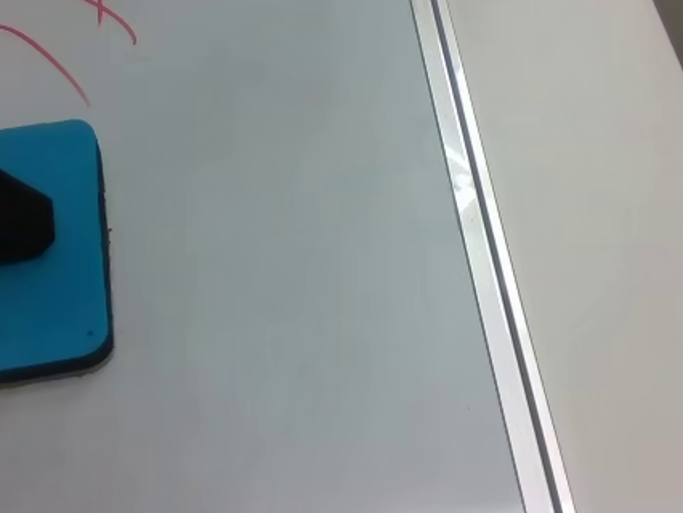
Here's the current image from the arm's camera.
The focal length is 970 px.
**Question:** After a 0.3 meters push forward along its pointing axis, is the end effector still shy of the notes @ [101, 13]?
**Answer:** Yes

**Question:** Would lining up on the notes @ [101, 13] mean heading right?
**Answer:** No

